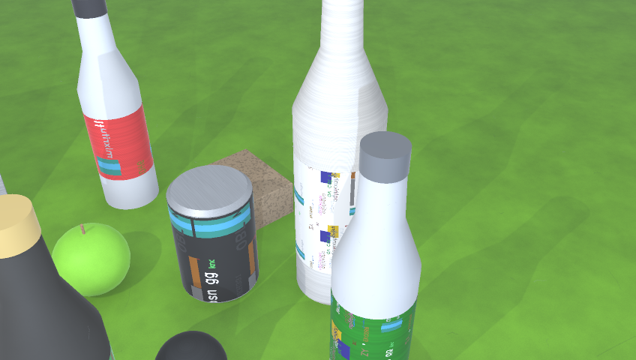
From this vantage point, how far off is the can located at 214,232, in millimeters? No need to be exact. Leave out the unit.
496

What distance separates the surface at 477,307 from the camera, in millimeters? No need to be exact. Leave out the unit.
547

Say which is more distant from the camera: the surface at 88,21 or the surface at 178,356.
surface at 88,21

